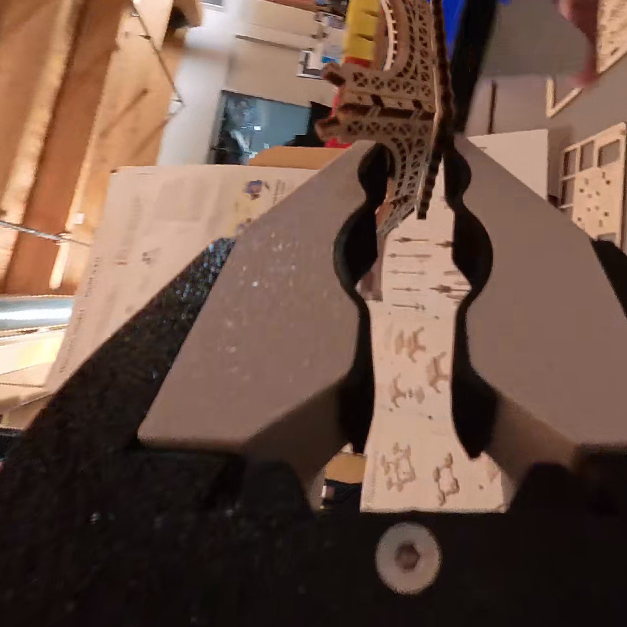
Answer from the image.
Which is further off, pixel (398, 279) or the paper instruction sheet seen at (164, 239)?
the paper instruction sheet seen at (164, 239)
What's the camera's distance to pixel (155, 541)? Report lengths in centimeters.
6.3 centimeters
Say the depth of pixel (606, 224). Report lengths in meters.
0.340 meters
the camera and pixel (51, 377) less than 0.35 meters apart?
no
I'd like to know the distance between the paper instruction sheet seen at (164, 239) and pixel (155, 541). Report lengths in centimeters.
66.3 centimeters
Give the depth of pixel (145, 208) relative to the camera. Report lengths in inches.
28.4 inches
